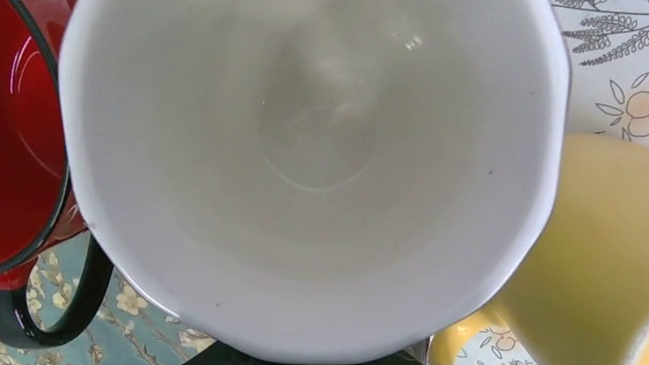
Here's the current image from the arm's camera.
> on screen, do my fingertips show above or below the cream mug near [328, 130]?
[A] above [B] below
B
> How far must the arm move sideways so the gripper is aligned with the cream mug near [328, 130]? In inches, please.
0.2in right.
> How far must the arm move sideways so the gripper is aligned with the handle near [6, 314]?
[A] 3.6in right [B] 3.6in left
B
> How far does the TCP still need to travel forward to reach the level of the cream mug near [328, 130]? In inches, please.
0.7in.
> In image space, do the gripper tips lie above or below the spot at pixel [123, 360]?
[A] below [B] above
B
